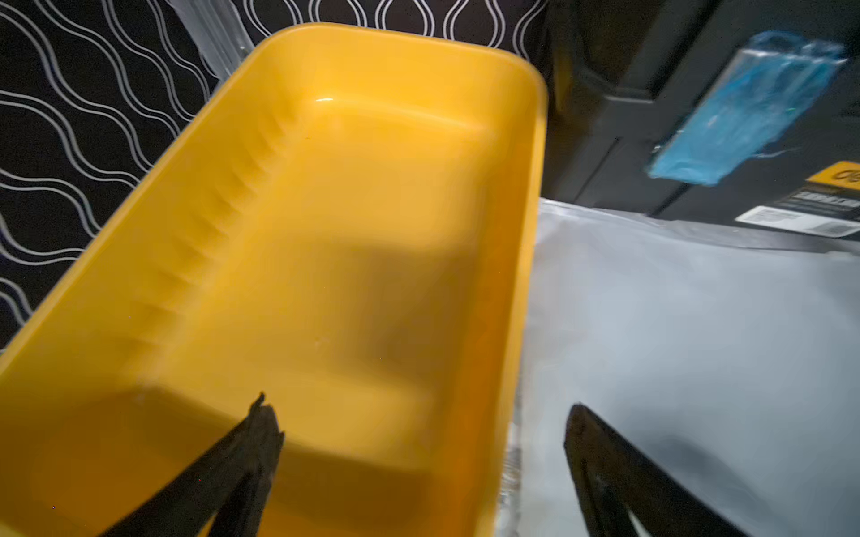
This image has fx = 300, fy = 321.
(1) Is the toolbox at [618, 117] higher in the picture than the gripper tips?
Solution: yes
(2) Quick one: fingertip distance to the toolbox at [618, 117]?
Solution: around 0.180 m
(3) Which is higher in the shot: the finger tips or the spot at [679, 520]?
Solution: the finger tips
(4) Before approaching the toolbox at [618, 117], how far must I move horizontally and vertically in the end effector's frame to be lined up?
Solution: 0.110 m to the right, then 0.076 m up
